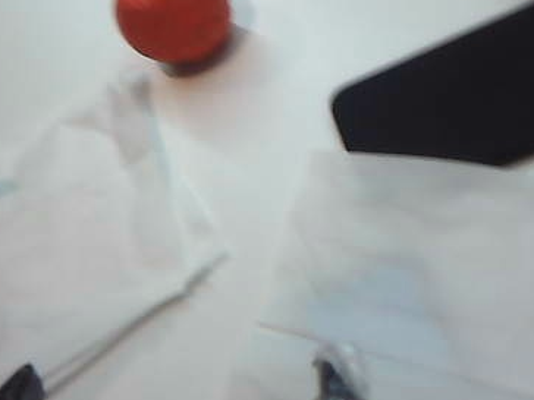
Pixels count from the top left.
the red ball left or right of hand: left
